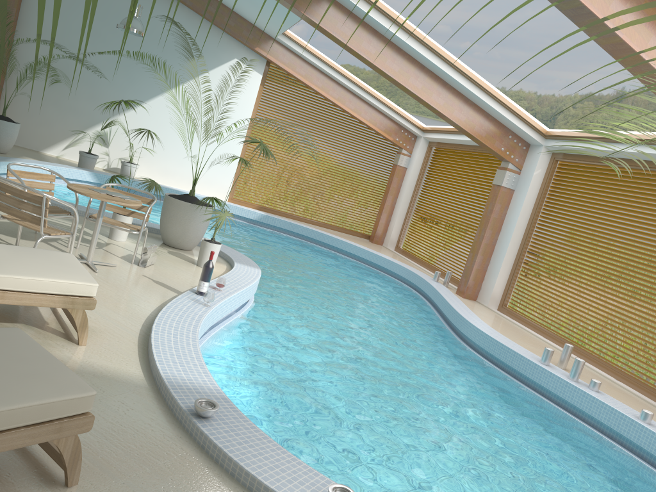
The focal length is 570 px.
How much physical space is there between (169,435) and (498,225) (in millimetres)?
8648

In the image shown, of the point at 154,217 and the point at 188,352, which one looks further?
the point at 154,217

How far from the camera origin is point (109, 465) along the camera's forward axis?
8.56 ft

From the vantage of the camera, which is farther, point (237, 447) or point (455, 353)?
point (455, 353)

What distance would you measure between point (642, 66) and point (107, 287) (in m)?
5.07

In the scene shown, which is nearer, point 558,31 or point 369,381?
point 369,381

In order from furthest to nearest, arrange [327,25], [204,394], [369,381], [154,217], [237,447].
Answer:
[154,217], [327,25], [369,381], [204,394], [237,447]

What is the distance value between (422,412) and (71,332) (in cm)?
302

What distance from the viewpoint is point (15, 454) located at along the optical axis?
97.9 inches

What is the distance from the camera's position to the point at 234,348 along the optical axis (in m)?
5.27

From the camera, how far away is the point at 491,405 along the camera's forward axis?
5892mm

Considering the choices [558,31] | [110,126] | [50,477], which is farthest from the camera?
[558,31]

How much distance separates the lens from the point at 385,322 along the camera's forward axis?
8.07 metres

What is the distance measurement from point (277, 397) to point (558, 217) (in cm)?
720

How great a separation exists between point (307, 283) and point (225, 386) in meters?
4.70

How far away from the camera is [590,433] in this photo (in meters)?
5.96

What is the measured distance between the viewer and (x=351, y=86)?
550 inches

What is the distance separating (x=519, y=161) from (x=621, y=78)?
8677 millimetres

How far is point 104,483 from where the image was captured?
2.47m

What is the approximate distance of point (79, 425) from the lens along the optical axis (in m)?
2.32

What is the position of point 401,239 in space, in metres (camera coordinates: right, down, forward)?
(1.96, -0.16, 15.07)

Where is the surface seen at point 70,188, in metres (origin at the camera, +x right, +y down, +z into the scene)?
(-2.38, -0.53, 5.25)

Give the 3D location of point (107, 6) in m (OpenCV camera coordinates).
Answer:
(-4.95, -5.38, 12.77)
